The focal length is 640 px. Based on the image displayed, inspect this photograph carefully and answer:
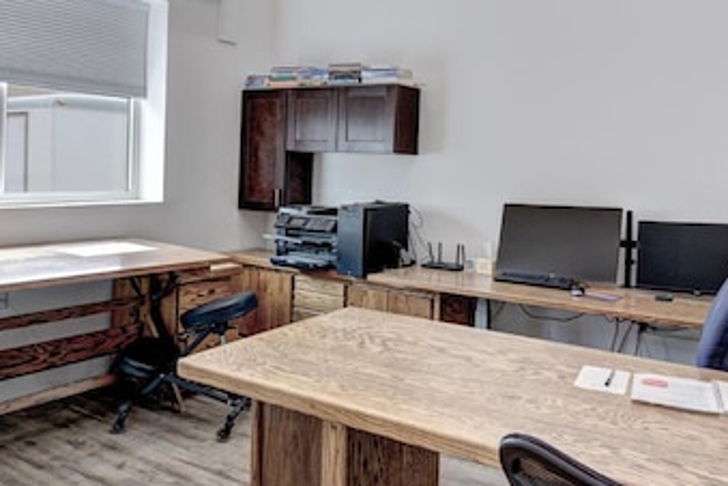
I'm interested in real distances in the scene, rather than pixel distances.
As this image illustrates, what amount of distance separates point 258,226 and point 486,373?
11.4 ft

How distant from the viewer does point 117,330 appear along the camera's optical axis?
417 centimetres

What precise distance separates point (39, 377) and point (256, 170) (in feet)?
6.40

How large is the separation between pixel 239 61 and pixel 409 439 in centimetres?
385

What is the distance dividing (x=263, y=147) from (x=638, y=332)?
2898 millimetres

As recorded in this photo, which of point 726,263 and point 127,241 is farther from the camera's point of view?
point 127,241

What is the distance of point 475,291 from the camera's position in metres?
3.56

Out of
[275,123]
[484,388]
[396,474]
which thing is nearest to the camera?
[484,388]

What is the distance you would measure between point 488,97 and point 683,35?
122cm

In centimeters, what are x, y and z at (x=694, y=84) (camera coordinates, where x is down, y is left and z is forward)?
(-89, -187, 343)

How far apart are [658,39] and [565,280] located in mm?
1488

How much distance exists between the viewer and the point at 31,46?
372cm

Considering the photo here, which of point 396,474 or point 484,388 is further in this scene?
point 396,474

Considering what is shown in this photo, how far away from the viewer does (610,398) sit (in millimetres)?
1793

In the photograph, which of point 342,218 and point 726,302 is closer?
point 726,302

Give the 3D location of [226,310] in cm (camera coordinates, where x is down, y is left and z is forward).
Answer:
(36, 75, 363)

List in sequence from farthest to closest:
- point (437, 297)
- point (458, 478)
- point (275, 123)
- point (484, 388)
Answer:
point (275, 123)
point (437, 297)
point (458, 478)
point (484, 388)

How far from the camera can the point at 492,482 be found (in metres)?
3.12

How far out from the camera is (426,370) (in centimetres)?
201

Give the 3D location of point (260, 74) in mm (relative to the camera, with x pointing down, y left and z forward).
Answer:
(-1344, 806, 4960)

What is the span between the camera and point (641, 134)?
3.61m

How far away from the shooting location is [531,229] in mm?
3877

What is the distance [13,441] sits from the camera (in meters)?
3.49
